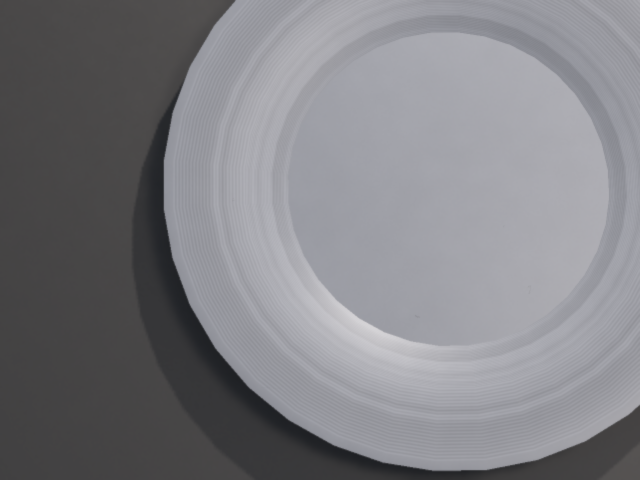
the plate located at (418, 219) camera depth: 492 mm.
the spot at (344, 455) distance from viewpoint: 482 mm.
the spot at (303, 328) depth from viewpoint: 480 mm.
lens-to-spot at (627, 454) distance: 482 mm.
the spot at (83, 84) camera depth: 505 mm.
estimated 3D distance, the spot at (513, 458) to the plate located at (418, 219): 88 mm.
